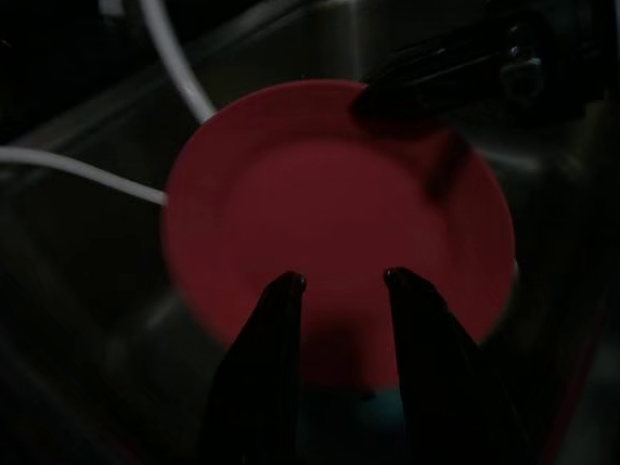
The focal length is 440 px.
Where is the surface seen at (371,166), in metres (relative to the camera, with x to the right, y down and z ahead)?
(0.033, -0.036, 0.240)

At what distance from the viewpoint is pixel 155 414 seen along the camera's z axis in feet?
1.18

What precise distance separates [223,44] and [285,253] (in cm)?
28.0

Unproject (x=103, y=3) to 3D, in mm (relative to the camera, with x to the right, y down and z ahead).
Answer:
(-180, -199, 374)

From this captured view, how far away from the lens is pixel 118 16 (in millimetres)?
386

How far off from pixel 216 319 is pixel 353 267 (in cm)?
8.4

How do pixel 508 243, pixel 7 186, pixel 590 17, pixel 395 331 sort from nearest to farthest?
pixel 395 331, pixel 590 17, pixel 508 243, pixel 7 186

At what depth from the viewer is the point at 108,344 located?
1.270ft

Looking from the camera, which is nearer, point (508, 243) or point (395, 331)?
point (395, 331)

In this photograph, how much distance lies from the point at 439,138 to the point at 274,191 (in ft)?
0.32

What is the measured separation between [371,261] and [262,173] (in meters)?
0.08

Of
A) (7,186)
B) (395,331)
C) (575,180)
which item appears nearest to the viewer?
(395,331)

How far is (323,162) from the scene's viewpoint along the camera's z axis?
24.6 cm

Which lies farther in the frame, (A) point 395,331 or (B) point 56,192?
(B) point 56,192

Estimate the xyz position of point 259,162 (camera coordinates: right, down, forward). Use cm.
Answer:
(-3.0, -4.1, 25.5)

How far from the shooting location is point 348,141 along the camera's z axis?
0.782 ft

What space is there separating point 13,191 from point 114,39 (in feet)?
0.60

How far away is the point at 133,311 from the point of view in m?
0.41

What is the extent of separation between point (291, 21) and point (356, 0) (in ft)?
0.29

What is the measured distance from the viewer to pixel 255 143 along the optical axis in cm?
24.8

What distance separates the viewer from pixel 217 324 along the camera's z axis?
0.25 metres

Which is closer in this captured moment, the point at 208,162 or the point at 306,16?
the point at 208,162

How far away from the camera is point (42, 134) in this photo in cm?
33.4
